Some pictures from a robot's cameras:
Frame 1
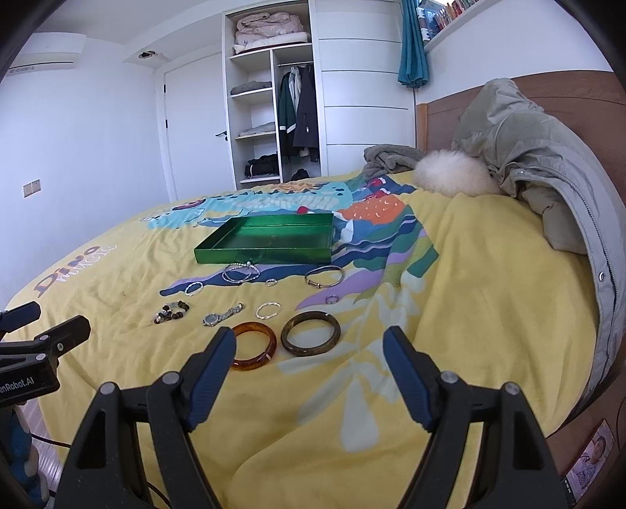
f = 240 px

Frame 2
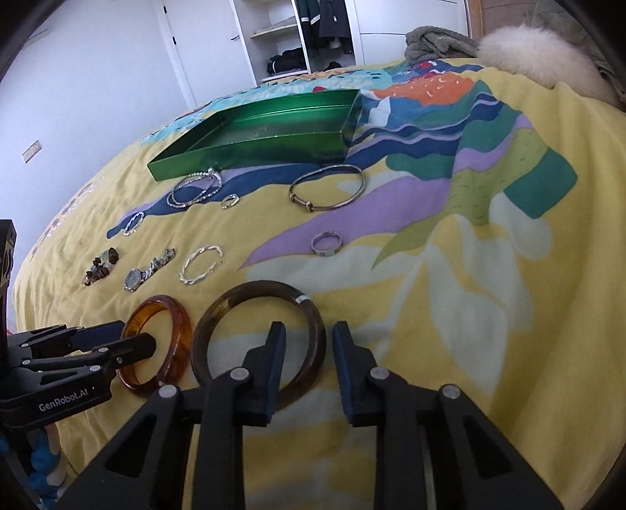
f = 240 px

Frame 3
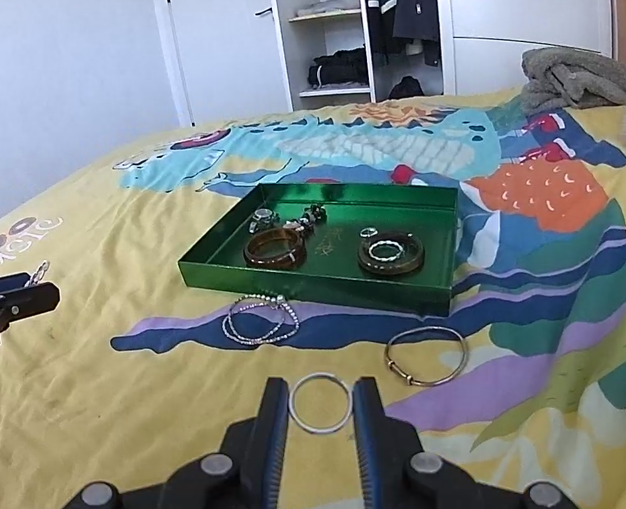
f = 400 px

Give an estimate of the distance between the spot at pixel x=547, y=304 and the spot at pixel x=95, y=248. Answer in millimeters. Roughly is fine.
634 mm.

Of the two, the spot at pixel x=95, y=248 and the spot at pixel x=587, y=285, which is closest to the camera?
The spot at pixel x=587, y=285.

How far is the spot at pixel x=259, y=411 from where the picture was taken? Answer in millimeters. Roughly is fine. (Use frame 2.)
63 mm.

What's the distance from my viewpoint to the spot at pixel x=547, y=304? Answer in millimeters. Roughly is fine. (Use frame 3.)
315 mm.

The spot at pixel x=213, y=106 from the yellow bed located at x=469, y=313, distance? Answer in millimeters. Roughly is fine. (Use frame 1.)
2710 mm.

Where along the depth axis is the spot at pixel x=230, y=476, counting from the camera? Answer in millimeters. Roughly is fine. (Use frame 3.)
71 mm.

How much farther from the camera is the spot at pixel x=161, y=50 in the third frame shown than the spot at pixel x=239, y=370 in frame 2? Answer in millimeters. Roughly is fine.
2317 mm.

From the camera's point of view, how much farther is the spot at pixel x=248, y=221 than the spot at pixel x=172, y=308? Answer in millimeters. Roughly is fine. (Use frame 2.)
52 mm.

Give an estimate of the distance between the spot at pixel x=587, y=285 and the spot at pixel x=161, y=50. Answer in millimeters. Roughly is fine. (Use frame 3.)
2885 mm.

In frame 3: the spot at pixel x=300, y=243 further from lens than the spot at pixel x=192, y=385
Yes.

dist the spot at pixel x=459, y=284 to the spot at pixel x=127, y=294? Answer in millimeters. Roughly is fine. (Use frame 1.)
601 mm.

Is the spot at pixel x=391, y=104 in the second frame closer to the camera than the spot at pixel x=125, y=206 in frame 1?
Yes.

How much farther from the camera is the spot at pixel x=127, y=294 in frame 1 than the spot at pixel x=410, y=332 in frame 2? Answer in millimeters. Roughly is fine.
310 mm.

